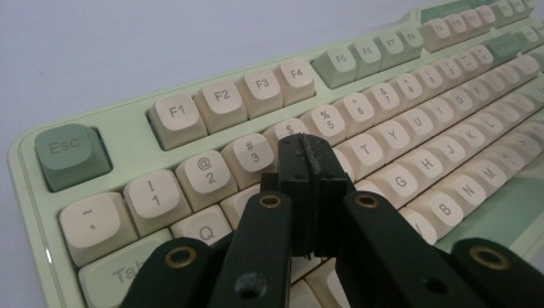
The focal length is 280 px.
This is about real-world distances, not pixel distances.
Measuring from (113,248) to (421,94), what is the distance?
6.00 inches

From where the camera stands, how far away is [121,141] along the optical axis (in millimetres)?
103

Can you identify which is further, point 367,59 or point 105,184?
point 367,59

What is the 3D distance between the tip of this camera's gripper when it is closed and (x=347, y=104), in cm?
4.0

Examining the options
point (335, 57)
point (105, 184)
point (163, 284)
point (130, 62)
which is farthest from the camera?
point (130, 62)

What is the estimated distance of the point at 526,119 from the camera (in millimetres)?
165

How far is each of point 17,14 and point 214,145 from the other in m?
0.16

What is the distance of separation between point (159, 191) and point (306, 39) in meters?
0.16

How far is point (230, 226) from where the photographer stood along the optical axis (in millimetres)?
94

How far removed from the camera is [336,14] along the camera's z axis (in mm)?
232

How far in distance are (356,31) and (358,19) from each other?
1.8cm

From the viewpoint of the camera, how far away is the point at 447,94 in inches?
5.99

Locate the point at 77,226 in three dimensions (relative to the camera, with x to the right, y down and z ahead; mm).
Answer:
(-56, 21, 80)

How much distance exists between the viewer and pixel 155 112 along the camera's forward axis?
102 mm

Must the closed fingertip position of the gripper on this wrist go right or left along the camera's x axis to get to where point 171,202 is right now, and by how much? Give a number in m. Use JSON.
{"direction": "left", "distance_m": 0.043}

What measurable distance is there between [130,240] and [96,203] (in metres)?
0.01

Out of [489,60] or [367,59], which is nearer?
[367,59]

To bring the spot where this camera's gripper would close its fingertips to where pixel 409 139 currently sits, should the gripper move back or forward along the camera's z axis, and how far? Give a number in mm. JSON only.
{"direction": "forward", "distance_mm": 18}

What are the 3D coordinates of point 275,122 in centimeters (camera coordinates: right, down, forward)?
(0.2, -1.4, 12.2)

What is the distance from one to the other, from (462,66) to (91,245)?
20.3 centimetres

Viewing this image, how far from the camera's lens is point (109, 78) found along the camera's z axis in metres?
0.15

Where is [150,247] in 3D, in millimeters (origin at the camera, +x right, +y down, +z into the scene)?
(-36, 28, 84)

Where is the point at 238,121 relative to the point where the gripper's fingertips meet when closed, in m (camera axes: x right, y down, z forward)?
(-0.024, -0.020, 0.004)

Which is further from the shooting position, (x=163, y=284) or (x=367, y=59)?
(x=367, y=59)

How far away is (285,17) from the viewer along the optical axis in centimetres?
21.6

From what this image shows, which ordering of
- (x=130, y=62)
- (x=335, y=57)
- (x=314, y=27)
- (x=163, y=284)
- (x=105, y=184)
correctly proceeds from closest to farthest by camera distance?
(x=163, y=284), (x=105, y=184), (x=335, y=57), (x=130, y=62), (x=314, y=27)

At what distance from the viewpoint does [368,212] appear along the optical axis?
0.218 feet
